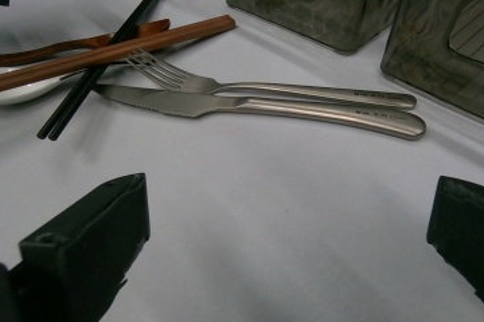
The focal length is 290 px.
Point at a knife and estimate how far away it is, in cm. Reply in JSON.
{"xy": [397, 124], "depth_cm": 16.5}
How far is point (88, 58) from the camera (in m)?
0.205
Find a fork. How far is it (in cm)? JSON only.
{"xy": [174, 78], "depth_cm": 21.5}
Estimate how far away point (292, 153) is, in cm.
16.5
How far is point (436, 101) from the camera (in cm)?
17.8
